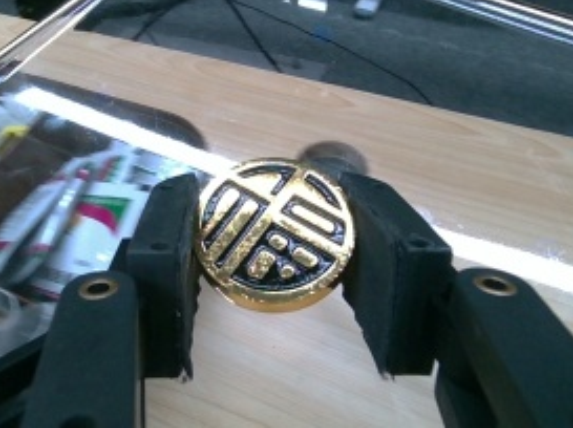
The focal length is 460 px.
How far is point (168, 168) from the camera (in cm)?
27.2
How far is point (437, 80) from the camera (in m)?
1.316
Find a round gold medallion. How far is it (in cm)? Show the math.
Pixel: (276, 231)
Opposite edges: (198, 236), (353, 236)
Apparent size = 353 − 198 = 155 px
Physical size ≈ 2.9 cm
Distance = focal length × physical size / apparent size = 460 × 2.9 / 155 = 8.6 cm
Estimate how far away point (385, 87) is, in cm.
131.5
